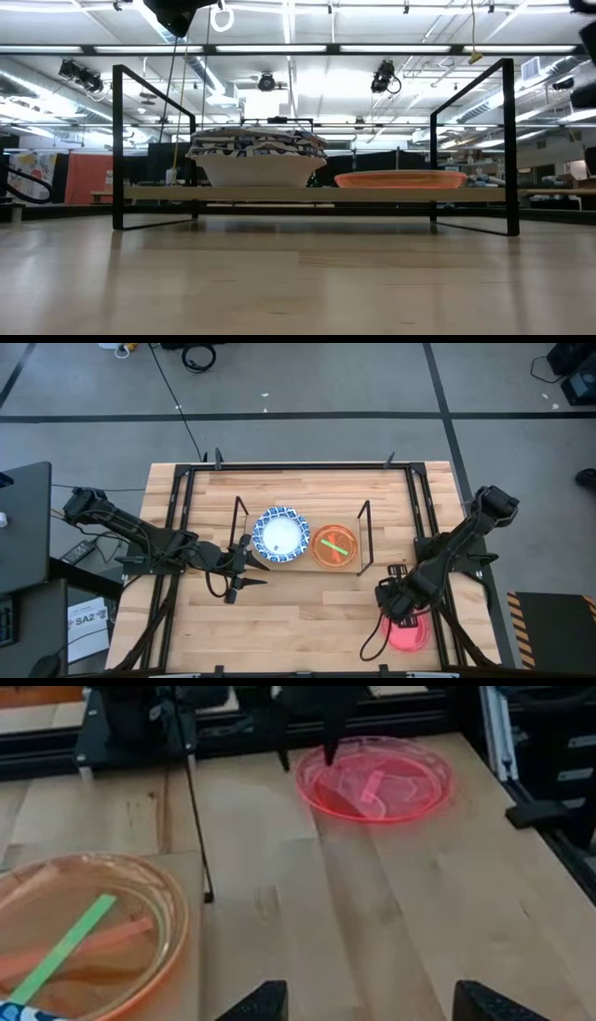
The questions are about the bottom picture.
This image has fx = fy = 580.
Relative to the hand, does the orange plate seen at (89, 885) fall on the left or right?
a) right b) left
b) left
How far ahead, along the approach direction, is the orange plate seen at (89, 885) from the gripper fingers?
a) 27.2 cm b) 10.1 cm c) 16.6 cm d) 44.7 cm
a) 27.2 cm
